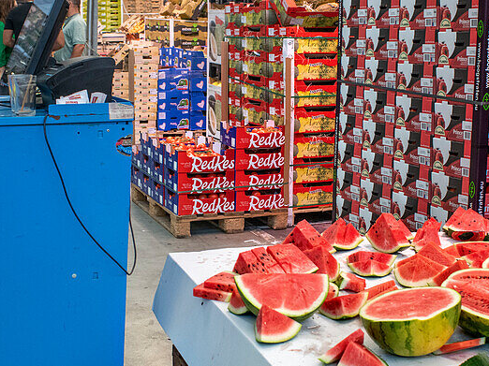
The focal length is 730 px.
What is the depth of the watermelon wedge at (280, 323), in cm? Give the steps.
Endpoints: (255, 324), (300, 324)
Real size ≈ 13.5 cm
Size in pixels = 300 - 255 = 45 px
Depth = focal length · real size / size in pixels = 730 · 13.5 / 45 = 219.0 cm
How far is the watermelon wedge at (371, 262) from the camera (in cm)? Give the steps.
Endpoints: (346, 260), (394, 264)
Real size ≈ 17.9 cm
Size in pixels = √((394 - 346)² + (264 - 260)²) = 48 px
Depth = focal length · real size / size in pixels = 730 · 17.9 / 48 = 272.2 cm
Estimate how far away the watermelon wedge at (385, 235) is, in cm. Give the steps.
Endpoints: (376, 219), (409, 246)
Real size ≈ 17.6 cm
Size in pixels = √((409 - 376)² + (246 - 219)²) = 43 px
Depth = focal length · real size / size in pixels = 730 · 17.6 / 43 = 298.8 cm
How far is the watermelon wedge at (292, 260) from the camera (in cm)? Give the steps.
Endpoints: (266, 248), (317, 270)
Real size ≈ 19.9 cm
Size in pixels = √((317 - 266)² + (270 - 248)²) = 56 px
Depth = focal length · real size / size in pixels = 730 · 19.9 / 56 = 259.4 cm
